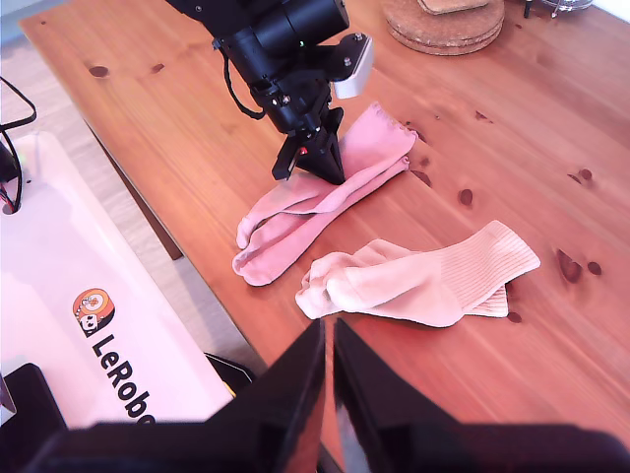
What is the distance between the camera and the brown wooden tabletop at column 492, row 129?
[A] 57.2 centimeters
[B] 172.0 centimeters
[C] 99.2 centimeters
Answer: [A] 57.2 centimeters
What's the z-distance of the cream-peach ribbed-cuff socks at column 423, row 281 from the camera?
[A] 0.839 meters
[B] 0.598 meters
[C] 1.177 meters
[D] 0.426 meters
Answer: [D] 0.426 meters
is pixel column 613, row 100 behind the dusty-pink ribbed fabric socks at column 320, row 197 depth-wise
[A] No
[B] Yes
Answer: [B] Yes
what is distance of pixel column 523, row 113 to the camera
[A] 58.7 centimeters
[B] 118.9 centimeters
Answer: [A] 58.7 centimeters
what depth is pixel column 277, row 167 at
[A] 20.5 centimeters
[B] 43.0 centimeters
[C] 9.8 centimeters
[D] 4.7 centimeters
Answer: [B] 43.0 centimeters
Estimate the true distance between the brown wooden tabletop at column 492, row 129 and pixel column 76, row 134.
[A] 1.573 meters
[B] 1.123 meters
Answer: [A] 1.573 meters
